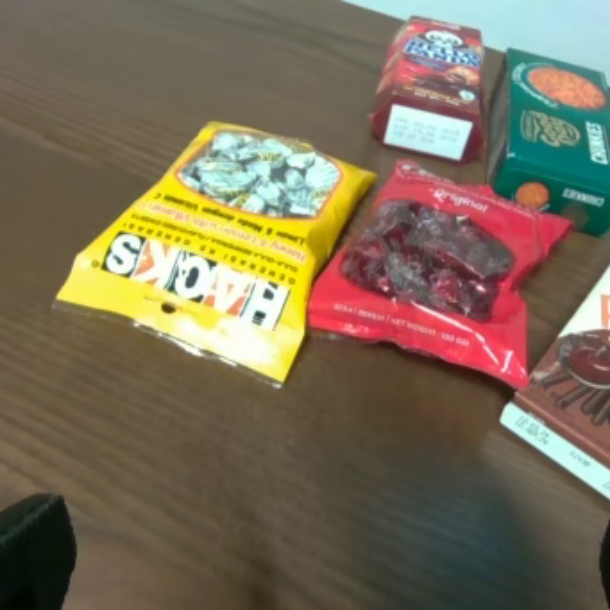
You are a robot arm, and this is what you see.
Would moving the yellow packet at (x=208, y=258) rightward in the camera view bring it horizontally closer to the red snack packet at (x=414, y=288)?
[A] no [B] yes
[B] yes
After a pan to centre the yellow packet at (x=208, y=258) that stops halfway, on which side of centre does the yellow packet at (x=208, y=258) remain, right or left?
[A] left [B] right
[A] left
